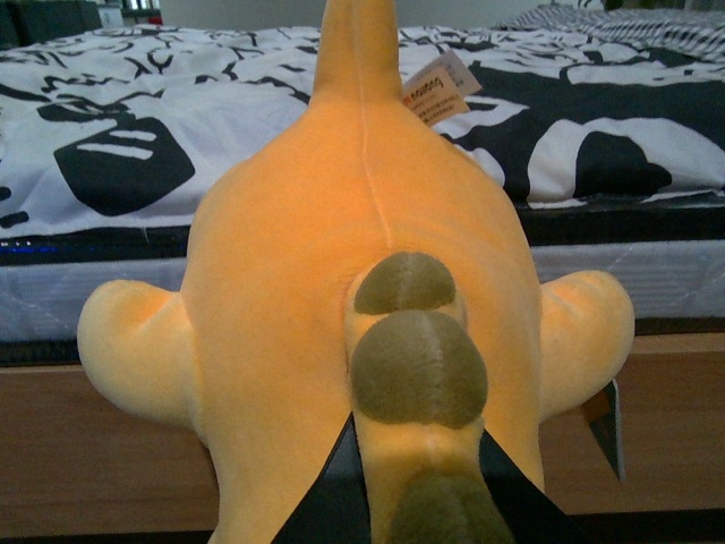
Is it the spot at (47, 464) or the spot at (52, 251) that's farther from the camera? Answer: the spot at (47, 464)
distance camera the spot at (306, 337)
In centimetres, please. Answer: 10.6 cm
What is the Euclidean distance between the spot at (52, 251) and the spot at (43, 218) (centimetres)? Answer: 1.8 cm
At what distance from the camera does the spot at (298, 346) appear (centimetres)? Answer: 10.6 cm
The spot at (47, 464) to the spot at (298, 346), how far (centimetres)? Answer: 29.9 cm
